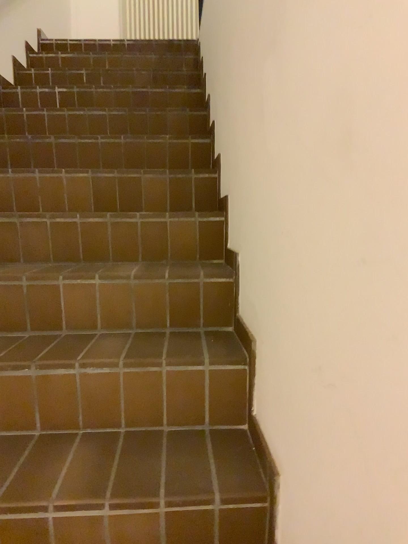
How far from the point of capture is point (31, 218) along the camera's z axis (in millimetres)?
1639

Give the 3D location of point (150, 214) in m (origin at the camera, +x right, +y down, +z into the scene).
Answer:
(-0.19, -0.19, 1.67)

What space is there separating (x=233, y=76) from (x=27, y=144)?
3.81ft

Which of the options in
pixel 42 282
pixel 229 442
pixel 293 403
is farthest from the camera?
pixel 42 282

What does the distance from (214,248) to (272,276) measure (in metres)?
0.76

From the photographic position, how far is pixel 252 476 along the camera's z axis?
926 mm

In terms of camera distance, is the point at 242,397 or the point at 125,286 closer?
the point at 242,397

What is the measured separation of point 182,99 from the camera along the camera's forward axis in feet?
8.75

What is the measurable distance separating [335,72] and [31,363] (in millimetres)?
947

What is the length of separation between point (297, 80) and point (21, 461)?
0.95 metres

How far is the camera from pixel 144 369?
1.12 metres

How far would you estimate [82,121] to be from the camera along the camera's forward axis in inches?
93.0

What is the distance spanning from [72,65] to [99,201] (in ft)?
5.32

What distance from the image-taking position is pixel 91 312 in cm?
138

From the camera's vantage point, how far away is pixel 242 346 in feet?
3.87

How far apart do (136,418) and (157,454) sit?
15 cm

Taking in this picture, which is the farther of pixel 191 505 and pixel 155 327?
pixel 155 327

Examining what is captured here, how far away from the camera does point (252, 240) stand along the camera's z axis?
1124mm

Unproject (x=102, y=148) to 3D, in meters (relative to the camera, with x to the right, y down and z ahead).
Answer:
(-0.48, -0.56, 2.16)

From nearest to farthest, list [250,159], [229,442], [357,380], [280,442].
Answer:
1. [357,380]
2. [280,442]
3. [229,442]
4. [250,159]

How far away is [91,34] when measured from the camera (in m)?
4.44

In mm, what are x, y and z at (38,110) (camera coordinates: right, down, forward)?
(-874, -825, 2420)

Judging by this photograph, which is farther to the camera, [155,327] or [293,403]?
[155,327]
